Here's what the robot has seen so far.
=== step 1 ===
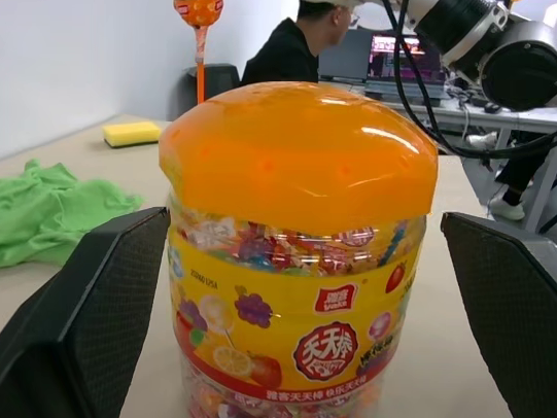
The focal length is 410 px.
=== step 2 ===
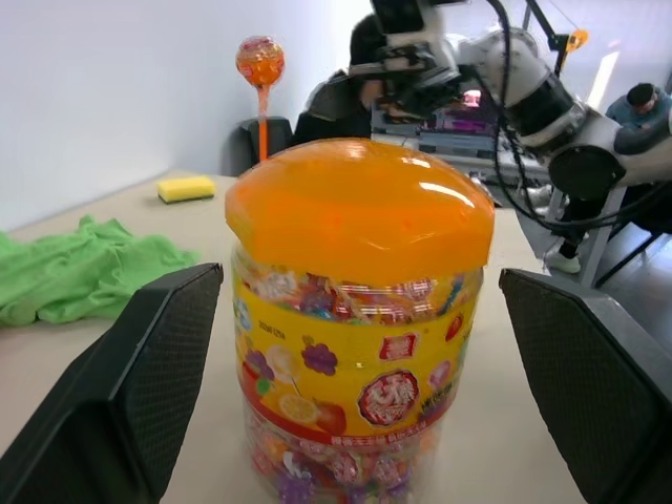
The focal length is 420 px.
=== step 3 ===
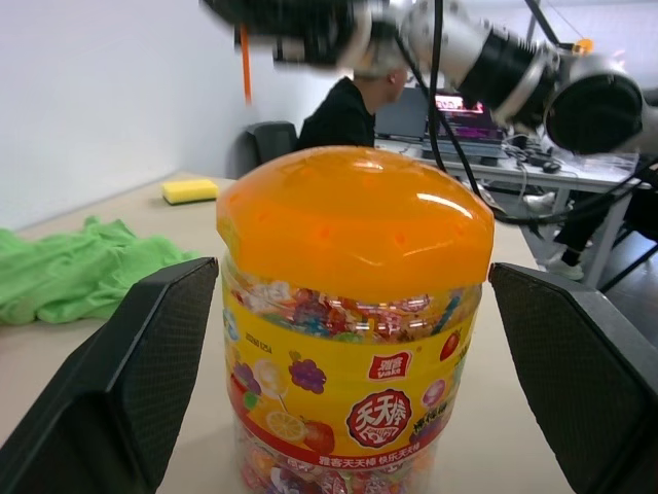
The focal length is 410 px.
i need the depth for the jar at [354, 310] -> Approx. 15.8 centimetres
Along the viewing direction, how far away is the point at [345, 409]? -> Approx. 17.6 centimetres
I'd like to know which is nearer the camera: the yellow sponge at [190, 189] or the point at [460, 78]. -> The point at [460, 78]
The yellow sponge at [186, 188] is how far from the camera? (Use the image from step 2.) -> Approx. 77.5 centimetres
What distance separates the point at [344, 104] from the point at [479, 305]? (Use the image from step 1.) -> Approx. 11.0 centimetres
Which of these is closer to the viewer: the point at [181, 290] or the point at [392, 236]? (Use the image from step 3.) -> The point at [181, 290]
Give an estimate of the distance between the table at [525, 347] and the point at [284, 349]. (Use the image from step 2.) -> Approx. 12.1 centimetres
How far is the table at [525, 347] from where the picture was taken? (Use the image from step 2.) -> Approx. 9.1 centimetres
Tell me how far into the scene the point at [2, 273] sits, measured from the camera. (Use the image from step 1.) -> Approx. 38.2 centimetres
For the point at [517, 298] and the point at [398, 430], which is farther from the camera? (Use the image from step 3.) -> The point at [398, 430]
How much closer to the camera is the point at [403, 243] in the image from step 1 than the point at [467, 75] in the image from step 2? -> 19.7 centimetres
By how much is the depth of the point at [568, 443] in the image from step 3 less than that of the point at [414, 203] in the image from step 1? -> 9.8 centimetres
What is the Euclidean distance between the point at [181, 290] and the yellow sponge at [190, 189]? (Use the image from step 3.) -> Approx. 74.0 centimetres
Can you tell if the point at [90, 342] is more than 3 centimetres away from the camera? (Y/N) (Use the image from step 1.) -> Y
